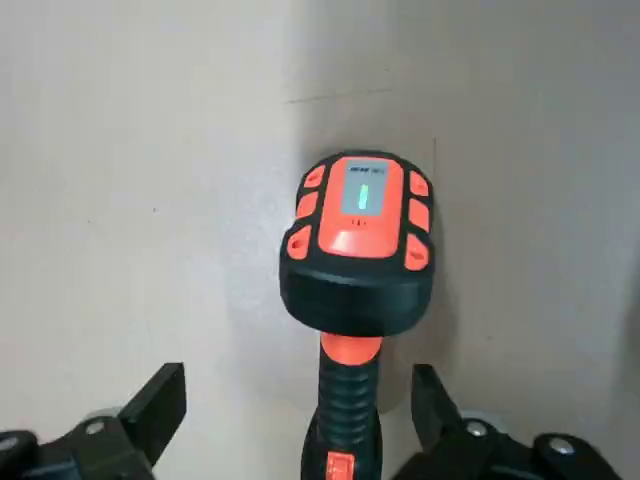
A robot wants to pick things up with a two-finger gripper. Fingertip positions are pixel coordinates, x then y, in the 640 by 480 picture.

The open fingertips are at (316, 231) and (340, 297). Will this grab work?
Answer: No

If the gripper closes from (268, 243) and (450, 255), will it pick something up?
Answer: Yes

